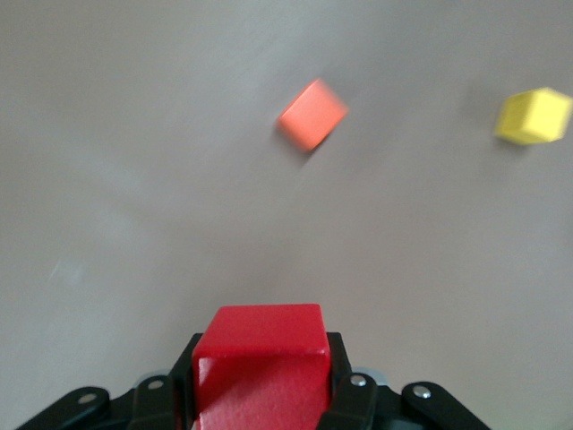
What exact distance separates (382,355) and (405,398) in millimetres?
384

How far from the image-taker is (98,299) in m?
0.387

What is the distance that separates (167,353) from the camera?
408mm

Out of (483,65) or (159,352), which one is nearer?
(159,352)

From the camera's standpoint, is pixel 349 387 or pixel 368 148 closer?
pixel 349 387

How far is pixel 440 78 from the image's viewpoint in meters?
0.427

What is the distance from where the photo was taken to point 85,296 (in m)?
0.384

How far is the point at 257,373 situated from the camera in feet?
0.396

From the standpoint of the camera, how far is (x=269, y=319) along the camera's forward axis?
0.489ft

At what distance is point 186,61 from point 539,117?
0.408 metres

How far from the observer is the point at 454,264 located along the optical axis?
0.461 meters

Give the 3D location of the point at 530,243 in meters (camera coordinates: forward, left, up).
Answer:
(0.478, -0.335, -0.033)

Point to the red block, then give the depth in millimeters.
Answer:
(261, 366), 121 millimeters

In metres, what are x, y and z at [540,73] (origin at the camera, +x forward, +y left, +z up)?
(0.450, -0.328, 0.190)

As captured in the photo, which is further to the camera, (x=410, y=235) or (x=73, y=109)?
(x=410, y=235)

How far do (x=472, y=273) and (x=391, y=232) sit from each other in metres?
0.134

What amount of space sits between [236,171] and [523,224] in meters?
0.393

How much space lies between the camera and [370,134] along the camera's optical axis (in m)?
0.420
